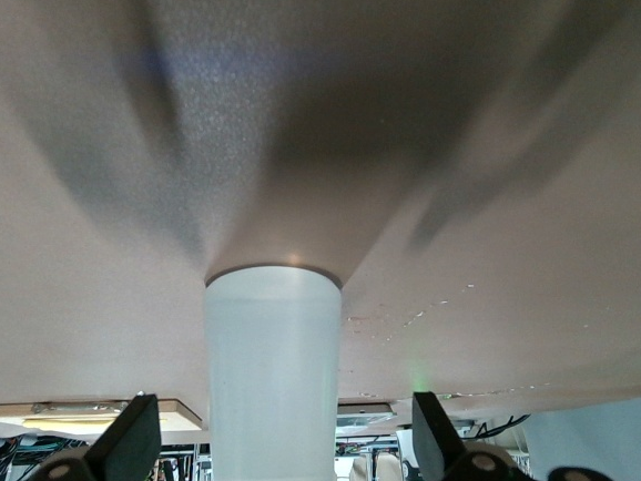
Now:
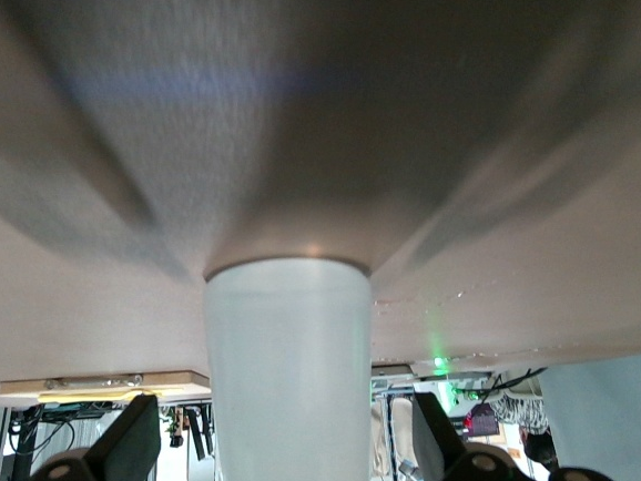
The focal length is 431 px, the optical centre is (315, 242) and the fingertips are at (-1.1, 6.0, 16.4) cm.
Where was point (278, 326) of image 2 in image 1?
[265, 335]
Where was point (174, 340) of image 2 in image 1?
[168, 355]
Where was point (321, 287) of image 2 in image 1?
[300, 296]
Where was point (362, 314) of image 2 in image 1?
[333, 328]
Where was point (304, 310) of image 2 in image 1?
[286, 320]
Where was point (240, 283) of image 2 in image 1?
[234, 288]
